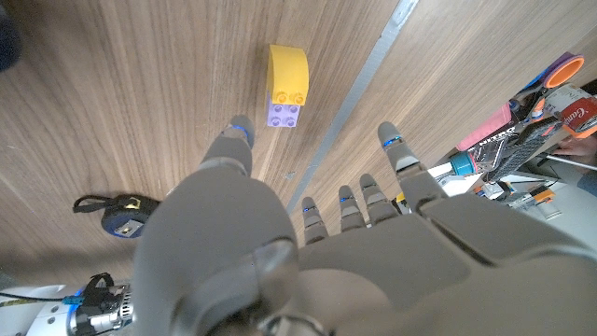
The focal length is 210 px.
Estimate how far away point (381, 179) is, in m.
0.42
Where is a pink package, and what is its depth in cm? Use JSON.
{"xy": [500, 118], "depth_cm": 47.6}
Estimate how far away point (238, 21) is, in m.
0.17
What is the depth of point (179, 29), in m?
0.17
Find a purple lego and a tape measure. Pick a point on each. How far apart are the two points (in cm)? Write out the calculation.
Purple lego: at (283, 113), depth ≈ 20.9 cm
Tape measure: at (129, 209), depth ≈ 27.5 cm
Offset across the image ≈ 23.2 cm
Depth offset = 27.5 - 20.9 = 6.6 cm
Total distance = √(offset across the image² + depth offset²) = √(23.2² + 6.6²) = 24.1 cm
